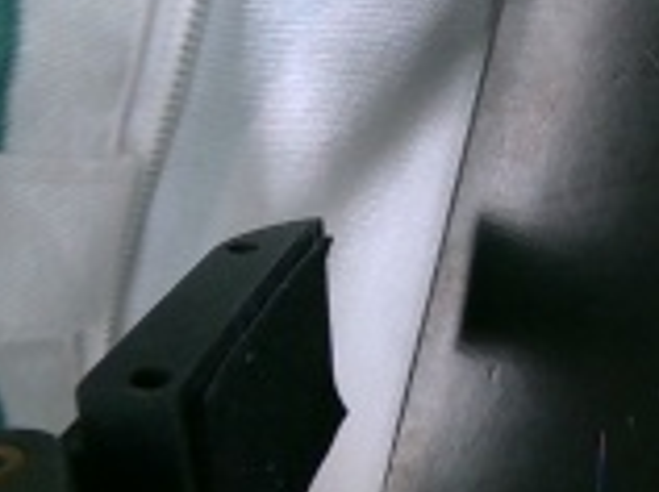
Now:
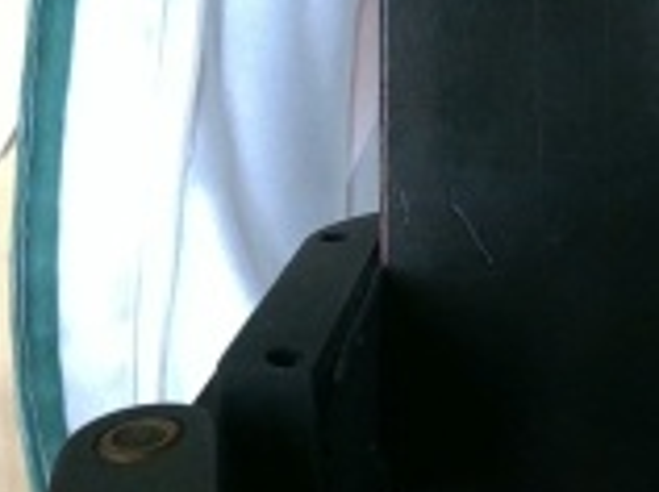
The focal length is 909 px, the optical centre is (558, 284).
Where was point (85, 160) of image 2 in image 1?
out of view
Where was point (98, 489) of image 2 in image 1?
on the gripper
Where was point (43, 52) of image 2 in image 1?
out of view
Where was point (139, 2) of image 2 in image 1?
out of view
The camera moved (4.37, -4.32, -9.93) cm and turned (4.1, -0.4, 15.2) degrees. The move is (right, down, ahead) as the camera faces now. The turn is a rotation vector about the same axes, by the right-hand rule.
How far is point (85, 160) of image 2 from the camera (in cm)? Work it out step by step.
In image 1: out of view, so can't triangulate
Depth: about 19.3 cm
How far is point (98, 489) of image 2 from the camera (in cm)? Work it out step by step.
In image 1: it moves with the camera, so can't triangulate
Depth: about 6.6 cm
